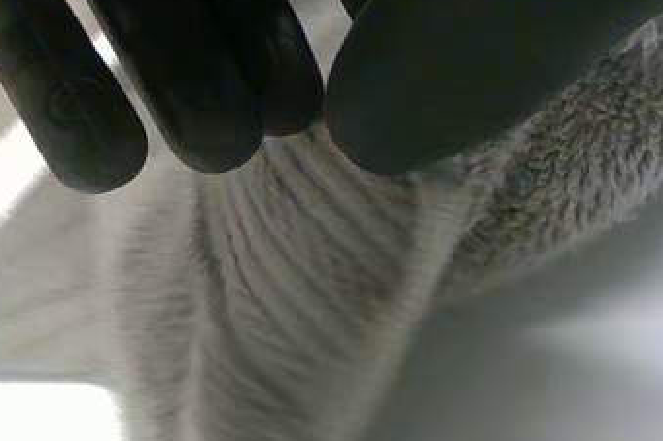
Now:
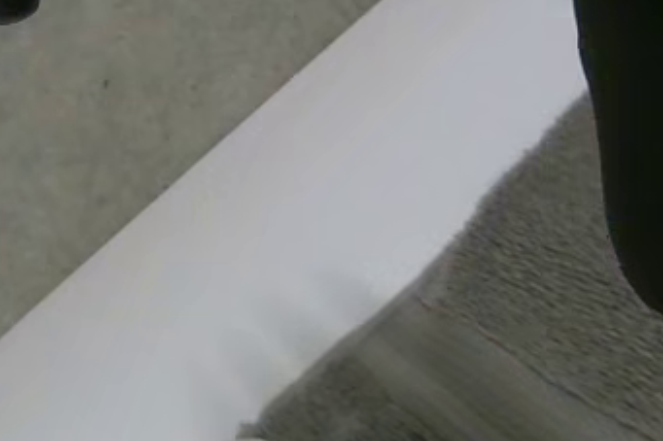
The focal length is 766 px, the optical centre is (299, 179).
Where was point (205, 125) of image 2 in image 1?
out of view
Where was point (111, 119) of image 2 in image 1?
out of view
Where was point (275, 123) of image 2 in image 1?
out of view
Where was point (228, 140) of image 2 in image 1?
out of view
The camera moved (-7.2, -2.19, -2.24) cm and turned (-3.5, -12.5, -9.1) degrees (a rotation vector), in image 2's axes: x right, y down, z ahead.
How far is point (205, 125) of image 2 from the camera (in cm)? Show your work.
In image 1: out of view, so can't triangulate
Estimated depth ≈ 65.4 cm
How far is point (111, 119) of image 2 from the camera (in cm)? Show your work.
In image 1: out of view, so can't triangulate
Estimated depth ≈ 62.3 cm
